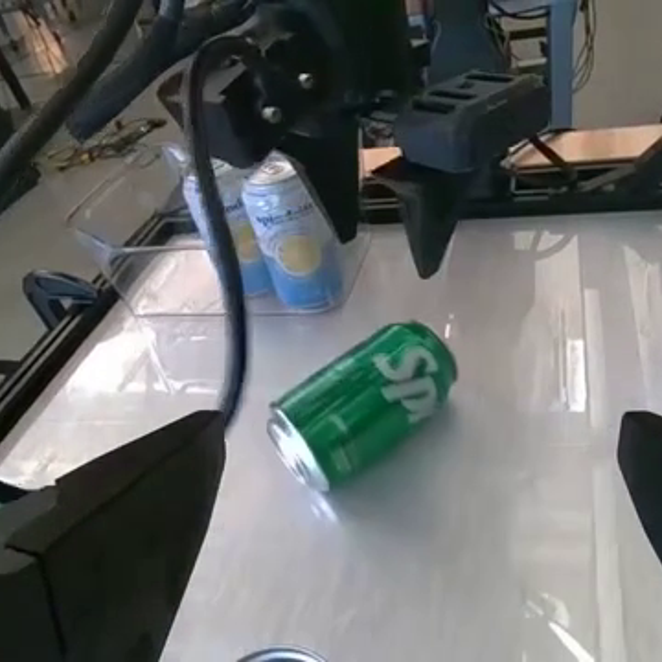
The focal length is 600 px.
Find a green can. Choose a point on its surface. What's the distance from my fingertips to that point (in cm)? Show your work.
Where the fingertips would meet: at (431, 440), depth ≈ 11.0 cm
Green can: at (344, 416), depth ≈ 34.7 cm
Forward = object depth − fingertip depth = 34.7 − 11.0 = 23.7 cm
Right of the fingertips ≈ -2.8 cm
Down from the fingertips ≈ 2.7 cm
Distance = √(forward² + right² + down²) = √(23.7² + (-2.8)² + 2.7²) = 24.0 cm
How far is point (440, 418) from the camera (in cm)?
41.3
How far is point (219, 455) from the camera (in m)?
0.106
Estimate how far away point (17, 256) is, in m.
2.935
